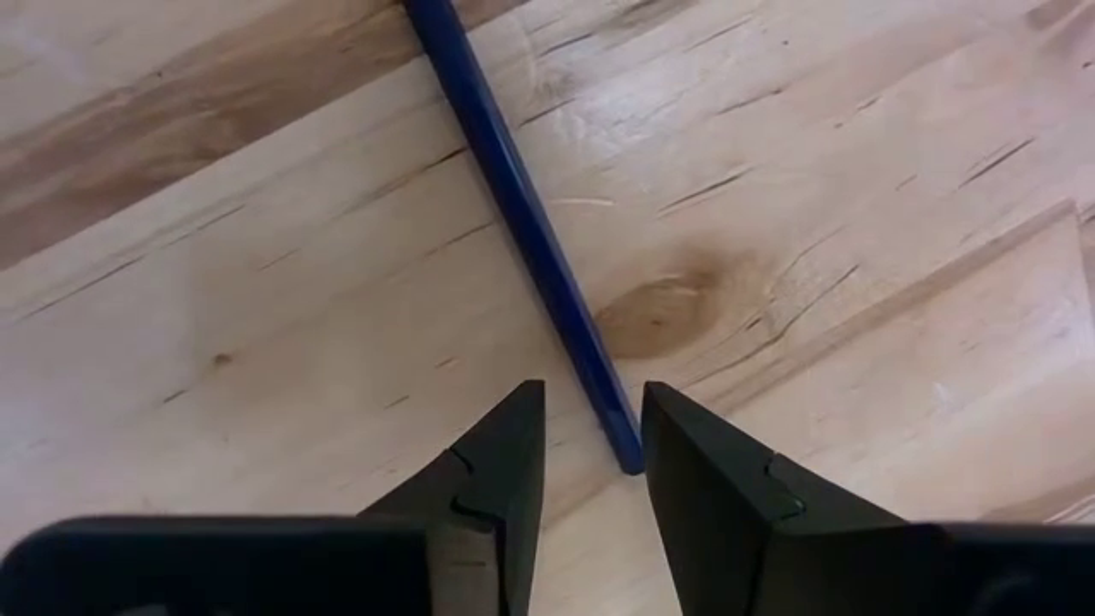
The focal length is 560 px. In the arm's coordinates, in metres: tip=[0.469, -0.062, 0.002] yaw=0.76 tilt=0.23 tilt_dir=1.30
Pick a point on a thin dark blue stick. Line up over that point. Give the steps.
Thin dark blue stick: at (520, 216)
Going straight down, the gripper lands at: (592, 396)
Gap right in the picture ≈ -0.014 m
Gap up in the picture ≈ 0.037 m
Picture right, in the arm's axes = (cos(yaw), sin(yaw)) = (cos(0.76), sin(0.76)) = (0.725, 0.689)
Picture up, in the arm's axes = (-sin(yaw), cos(yaw)) = (-0.689, 0.725)
Move = gap right · picture right + gap up · picture up = -0.014 · (0.725, 0.689) + 0.037 · (-0.689, 0.725) = (-0.036, 0.017) m
Goal = tip + move = (0.469, -0.062) + (-0.036, 0.017) = (0.433, -0.045) m
Distance to move = √((-0.036)² + 0.017²) = 0.040 m
Lined up already (within 0.02 m)? 0.040 ≥ 0.02, so no
